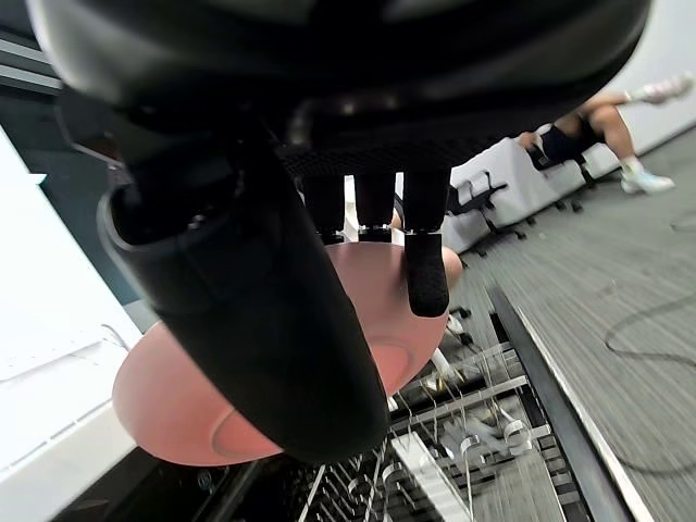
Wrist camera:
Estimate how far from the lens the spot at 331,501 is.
Approximately 18.7 in.

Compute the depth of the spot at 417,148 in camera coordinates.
Its depth is about 3.0 in.

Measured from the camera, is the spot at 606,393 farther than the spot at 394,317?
Yes.

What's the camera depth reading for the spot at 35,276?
Around 31.1 in.

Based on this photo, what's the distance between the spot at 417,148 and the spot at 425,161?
Looks like 0.4 in.

